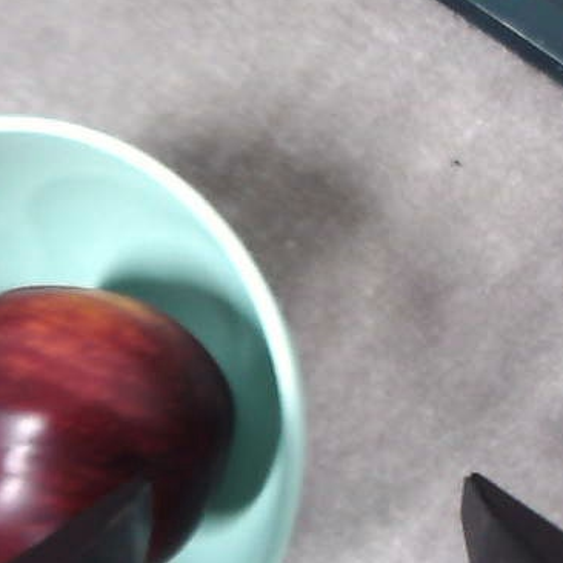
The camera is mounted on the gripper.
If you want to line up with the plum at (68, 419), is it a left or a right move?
The plum at (68, 419) is positioned to the gripper's left.
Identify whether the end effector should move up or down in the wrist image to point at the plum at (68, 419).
In the camera picture, the jaws need to travel toward the plum at (68, 419) by going up.
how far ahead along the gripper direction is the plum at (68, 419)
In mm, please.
The remaining forward travel before the fingers are even with the plum at (68, 419) is 9 millimetres.
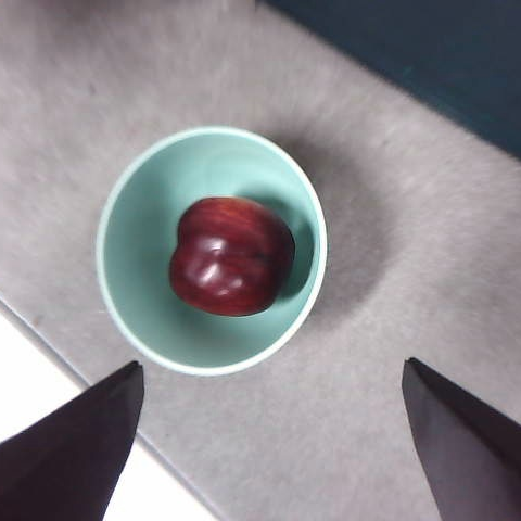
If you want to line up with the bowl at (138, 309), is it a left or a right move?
The bowl is positioned to the gripper's left.
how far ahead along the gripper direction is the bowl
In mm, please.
The remaining forward travel before the fingers are even with the bowl is 134 millimetres.
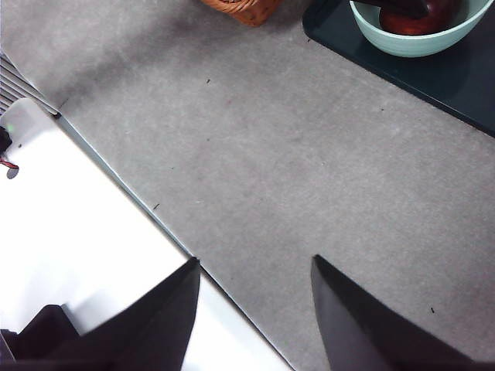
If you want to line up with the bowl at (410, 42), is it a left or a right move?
The bowl at (410, 42) is positioned to the gripper's right.
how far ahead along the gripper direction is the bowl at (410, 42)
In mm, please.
The remaining forward travel before the fingers are even with the bowl at (410, 42) is 207 millimetres.
